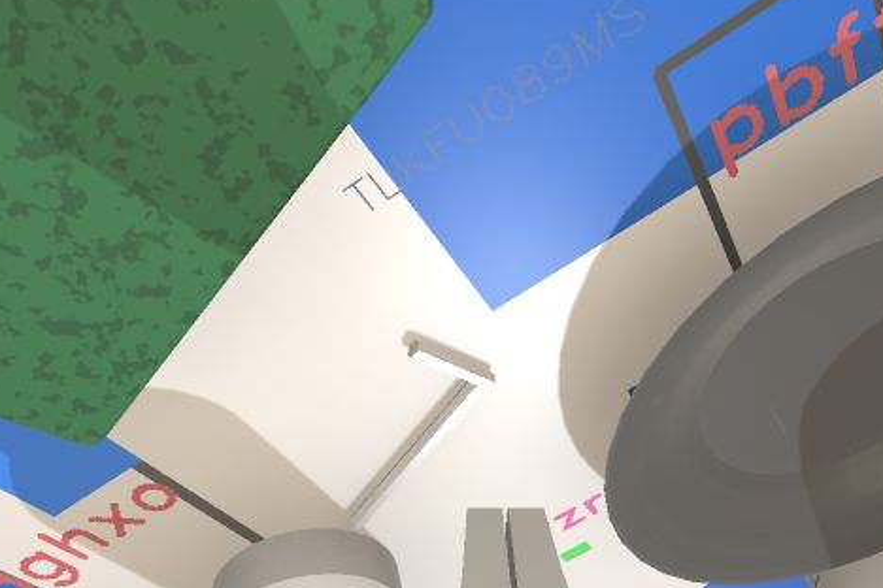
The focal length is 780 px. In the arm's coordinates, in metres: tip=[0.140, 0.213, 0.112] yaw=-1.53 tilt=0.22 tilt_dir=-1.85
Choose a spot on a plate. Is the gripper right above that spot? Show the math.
Plate: pixel (853, 375)
Going straight down, the gripper lands at: (430, 318)
Error right in the image ≈ 0.118 m
Error up in the image ≈ -0.036 m
Image right, in the arm's axes = (cos(yaw), sin(yaw)) = (cos(-1.53), sin(-1.53)) = (0.041, -0.999)
Image up, in the arm's axes = (-sin(yaw), cos(yaw)) = (0.999, 0.041)
Move = error right × image right + error up × image up = 0.118 × (0.041, -0.999) + (-0.036) × (0.999, 0.041) = (-0.031, -0.119) m
Target = tip + move = (0.140, 0.213) + (-0.031, -0.119) = (0.109, 0.094) m
Distance to move = √((-0.031)² + (-0.119)²) = 0.123 m
Lined up (within 0.02 m)? 0.123 ≥ 0.02, so no
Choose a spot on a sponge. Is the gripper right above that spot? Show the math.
Sponge: pixel (89, 140)
Going straight down, the gripper lands at: (430, 318)
Error right in the image ≈ -0.052 m
Error up in the image ≈ 0.058 m
Image right, in the arm's axes = (cos(yaw), sin(yaw)) = (cos(-1.53), sin(-1.53)) = (0.041, -0.999)
Image up, in the arm's axes = (-sin(yaw), cos(yaw)) = (0.999, 0.041)
Move = error right × image right + error up × image up = -0.052 × (0.041, -0.999) + 0.058 × (0.999, 0.041) = (0.056, 0.054) m
Target = tip + move = (0.140, 0.213) + (0.056, 0.054) = (0.196, 0.267) m
Distance to move = √(0.056² + 0.054²) = 0.078 m
Lined up (within 0.02 m)? 0.078 ≥ 0.02, so no
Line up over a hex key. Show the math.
Hex key: pixel (433, 430)
Going straight down, the gripper lands at: (430, 318)
Error right in the image ≈ 0.000 m
Error up in the image ≈ -0.032 m
Image right, in the arm's axes = (cos(yaw), sin(yaw)) = (cos(-1.53), sin(-1.53)) = (0.041, -0.999)
Image up, in the arm's axes = (-sin(yaw), cos(yaw)) = (0.999, 0.041)
Move = error right × image right + error up × image up = 0.000 × (0.041, -0.999) + (-0.032) × (0.999, 0.041) = (-0.032, -0.001) m
Target = tip + move = (0.140, 0.213) + (-0.032, -0.001) = (0.108, 0.212) m
Distance to move = √((-0.032)² + (-0.001)²) = 0.032 m
Lined up to begin with (within 0.02 m)? 0.032 ≥ 0.02, so no
